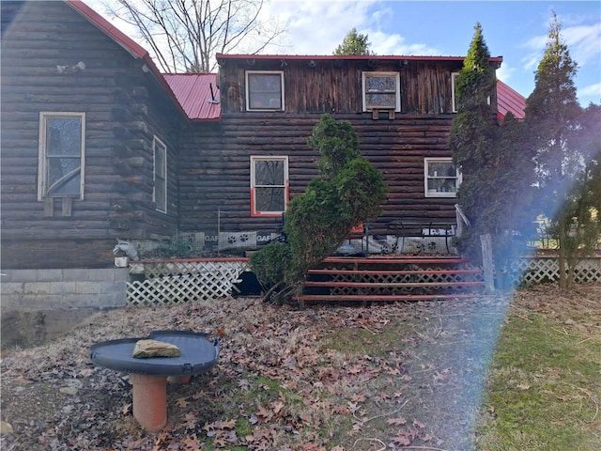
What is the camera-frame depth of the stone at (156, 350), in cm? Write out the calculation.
Edges: (132, 350), (179, 349)
Actual size parallel to the image plane ≈ 37.1 cm
Size in the image = √((179 − 132)² + (350 − 349)²) = 47 px
Focal length ≈ 390 px
Distance from the camera = focal length × actual size / size in the image = 390 × 37.1 / 47 = 307.9 cm
